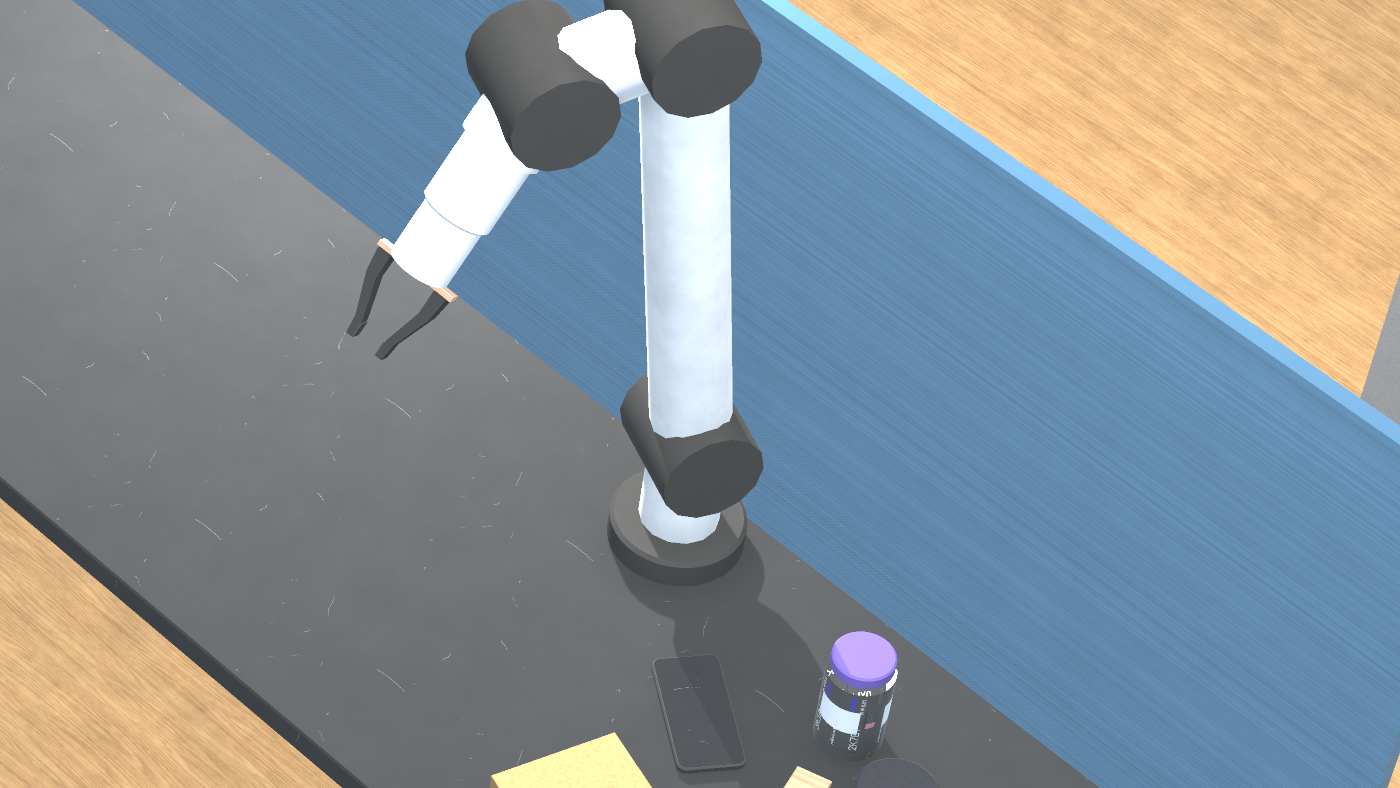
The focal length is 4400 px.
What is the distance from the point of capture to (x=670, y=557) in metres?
4.353

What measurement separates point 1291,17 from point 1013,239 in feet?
8.106

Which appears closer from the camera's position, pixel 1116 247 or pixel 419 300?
pixel 1116 247

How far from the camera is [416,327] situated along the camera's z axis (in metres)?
4.010

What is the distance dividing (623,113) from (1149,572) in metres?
0.745

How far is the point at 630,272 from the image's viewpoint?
4.714 meters

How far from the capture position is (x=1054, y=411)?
4327mm

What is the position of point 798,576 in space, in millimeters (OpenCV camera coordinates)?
(99, 183, 4403)

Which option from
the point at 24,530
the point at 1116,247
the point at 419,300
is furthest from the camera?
the point at 24,530

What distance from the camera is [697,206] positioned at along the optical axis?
4.021 m

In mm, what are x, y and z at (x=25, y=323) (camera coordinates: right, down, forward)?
(-694, -73, 4528)

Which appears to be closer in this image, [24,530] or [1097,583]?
[1097,583]

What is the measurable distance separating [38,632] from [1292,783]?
1809 millimetres

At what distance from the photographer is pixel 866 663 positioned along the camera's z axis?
4168 mm

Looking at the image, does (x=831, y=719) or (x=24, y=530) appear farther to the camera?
(x=24, y=530)

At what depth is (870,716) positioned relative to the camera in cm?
418.9

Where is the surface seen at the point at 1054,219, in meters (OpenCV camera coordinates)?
(0.338, -0.166, 4.192)

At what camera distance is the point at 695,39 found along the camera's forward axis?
3.840m

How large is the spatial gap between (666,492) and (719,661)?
17.6 cm

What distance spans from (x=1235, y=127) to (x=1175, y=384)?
2.292 m

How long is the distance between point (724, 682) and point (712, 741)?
0.077 metres

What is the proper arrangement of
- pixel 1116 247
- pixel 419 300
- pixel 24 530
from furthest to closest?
pixel 24 530 > pixel 419 300 > pixel 1116 247

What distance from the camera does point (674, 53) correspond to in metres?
3.842
